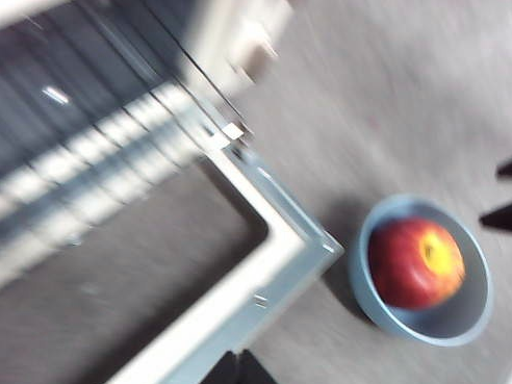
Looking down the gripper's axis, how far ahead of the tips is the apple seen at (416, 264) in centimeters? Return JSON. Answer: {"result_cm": 23.5}
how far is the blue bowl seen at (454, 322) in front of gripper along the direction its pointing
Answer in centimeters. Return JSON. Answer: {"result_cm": 23.6}
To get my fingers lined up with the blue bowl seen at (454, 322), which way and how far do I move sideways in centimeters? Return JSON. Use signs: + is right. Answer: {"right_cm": 17.4}
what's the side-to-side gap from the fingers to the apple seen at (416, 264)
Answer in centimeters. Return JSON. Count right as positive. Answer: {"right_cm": 13.7}
